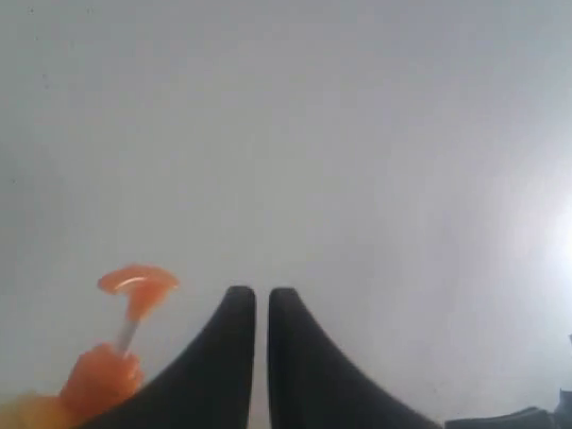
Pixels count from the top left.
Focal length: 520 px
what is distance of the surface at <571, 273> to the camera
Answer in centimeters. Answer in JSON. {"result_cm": 147.0}
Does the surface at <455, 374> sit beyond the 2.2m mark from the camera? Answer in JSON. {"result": false}
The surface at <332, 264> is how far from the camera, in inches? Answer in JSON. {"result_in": 38.1}
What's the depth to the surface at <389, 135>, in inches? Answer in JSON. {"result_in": 33.8}
